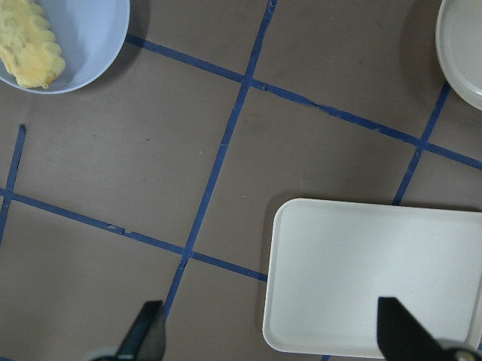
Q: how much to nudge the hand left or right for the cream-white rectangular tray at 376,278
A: 0.167 m right
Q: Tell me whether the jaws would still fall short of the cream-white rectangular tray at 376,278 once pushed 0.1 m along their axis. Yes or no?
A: yes
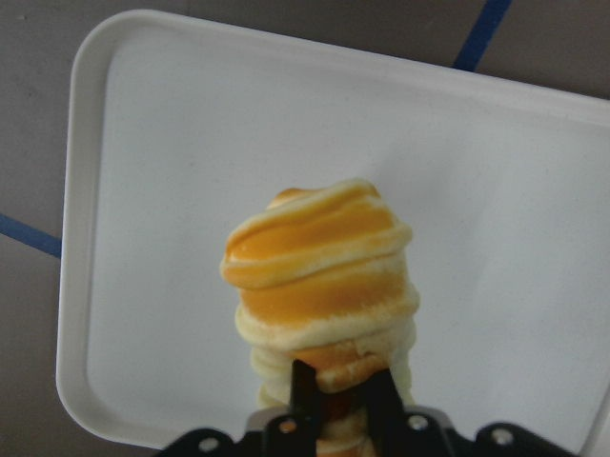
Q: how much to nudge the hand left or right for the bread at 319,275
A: 0.008 m left
